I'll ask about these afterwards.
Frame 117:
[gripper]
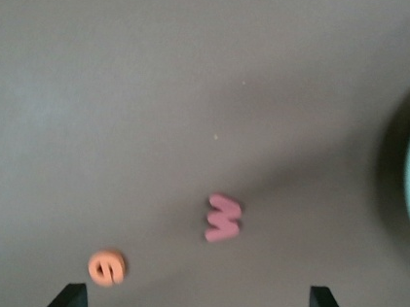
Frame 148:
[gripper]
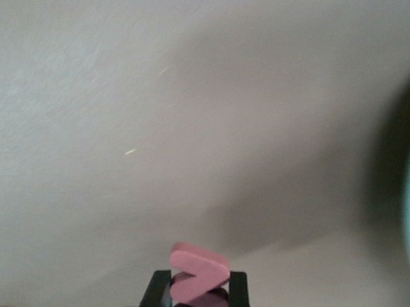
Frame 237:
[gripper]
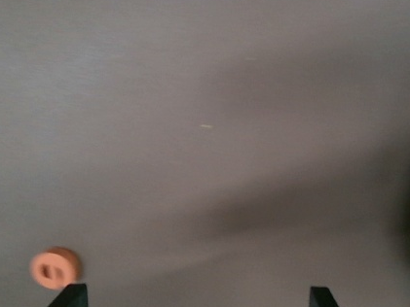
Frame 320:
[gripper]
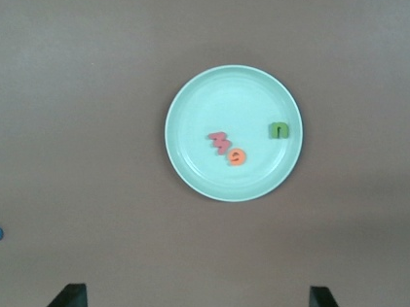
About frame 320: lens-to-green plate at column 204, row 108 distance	0.56 m.
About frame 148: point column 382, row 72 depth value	0.18 m.
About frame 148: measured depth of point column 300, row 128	0.18 m.
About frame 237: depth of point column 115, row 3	0.20 m.
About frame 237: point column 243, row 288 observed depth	0.23 m.
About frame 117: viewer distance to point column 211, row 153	0.28 m.
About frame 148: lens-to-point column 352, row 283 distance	0.20 m.
